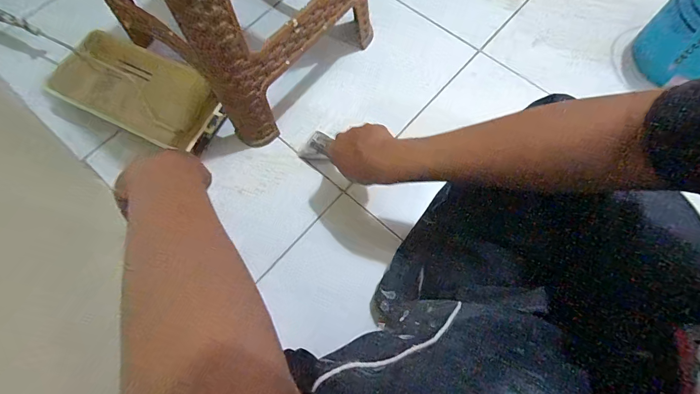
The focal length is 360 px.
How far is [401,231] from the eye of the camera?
60.0 cm

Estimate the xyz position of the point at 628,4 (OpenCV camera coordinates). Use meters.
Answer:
(0.577, -0.398, 0.746)

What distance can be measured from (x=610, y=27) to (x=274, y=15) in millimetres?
695

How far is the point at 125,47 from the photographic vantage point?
0.694m

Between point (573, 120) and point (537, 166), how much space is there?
0.177 ft

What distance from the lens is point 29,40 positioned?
0.742 m

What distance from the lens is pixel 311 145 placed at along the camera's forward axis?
0.648m

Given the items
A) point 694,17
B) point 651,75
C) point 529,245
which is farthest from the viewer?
point 651,75

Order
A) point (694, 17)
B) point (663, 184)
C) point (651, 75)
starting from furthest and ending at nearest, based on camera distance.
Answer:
1. point (651, 75)
2. point (694, 17)
3. point (663, 184)

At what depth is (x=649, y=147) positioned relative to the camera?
0.305 metres

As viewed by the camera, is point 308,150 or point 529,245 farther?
point 308,150

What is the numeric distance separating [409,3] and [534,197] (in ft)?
1.897

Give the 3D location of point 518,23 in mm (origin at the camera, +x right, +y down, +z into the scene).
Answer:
(346, -358, 741)

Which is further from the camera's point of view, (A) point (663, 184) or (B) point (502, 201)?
(B) point (502, 201)

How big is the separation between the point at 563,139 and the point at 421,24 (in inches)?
19.91

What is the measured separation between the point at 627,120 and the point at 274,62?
1.489 feet

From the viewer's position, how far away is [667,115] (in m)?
0.291

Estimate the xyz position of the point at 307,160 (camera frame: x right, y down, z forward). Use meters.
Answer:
(-0.077, -0.066, 0.647)

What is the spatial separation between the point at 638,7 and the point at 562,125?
634 mm

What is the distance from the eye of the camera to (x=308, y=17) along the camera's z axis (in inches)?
22.28

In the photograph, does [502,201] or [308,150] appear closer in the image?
[502,201]

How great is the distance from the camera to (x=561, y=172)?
13.99 inches

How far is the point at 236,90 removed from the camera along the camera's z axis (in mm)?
541
